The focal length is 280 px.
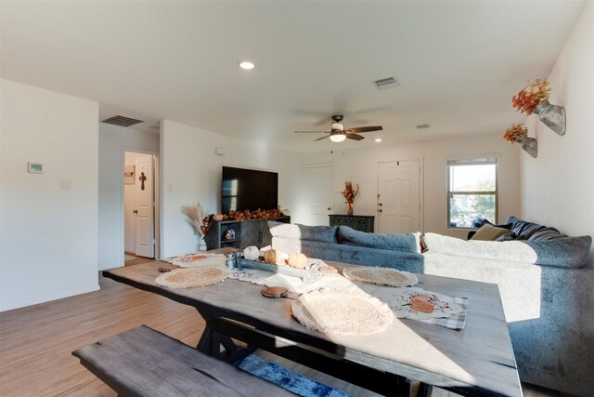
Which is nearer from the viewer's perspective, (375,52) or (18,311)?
(375,52)

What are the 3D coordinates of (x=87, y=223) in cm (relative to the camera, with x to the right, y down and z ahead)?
(-264, 32, 350)

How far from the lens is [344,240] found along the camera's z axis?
248 cm

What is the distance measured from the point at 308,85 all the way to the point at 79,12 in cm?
193

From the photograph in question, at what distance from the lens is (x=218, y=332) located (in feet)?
5.73

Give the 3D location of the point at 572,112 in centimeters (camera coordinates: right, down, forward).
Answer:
(200, -62, 202)

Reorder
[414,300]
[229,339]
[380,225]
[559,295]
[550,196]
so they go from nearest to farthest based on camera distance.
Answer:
[414,300]
[559,295]
[229,339]
[550,196]
[380,225]

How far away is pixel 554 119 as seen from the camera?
220cm

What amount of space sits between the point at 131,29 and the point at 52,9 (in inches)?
17.4

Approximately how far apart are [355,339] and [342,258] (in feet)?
5.02

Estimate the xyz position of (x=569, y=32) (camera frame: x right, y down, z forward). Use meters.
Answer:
(2.00, -1.22, 2.04)

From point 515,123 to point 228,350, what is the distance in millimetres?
5207

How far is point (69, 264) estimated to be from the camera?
3.33 meters

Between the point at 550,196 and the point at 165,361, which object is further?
the point at 550,196

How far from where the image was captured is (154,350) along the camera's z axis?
1.29 metres

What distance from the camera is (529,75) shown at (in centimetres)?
274

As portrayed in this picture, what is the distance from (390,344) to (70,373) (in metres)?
2.24

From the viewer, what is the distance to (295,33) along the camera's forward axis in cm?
205

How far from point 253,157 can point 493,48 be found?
451 centimetres

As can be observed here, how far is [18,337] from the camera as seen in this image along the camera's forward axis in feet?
7.75

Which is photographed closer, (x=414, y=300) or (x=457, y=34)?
(x=414, y=300)

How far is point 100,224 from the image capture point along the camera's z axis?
4.56 metres

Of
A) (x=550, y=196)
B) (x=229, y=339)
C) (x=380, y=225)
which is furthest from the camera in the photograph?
(x=380, y=225)
